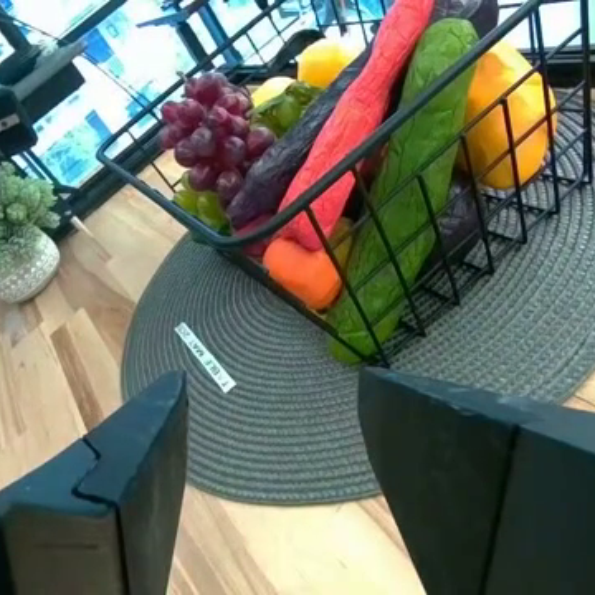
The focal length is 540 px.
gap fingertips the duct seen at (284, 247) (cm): Duct not visible
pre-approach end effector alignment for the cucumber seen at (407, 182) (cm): right 7 and up 2
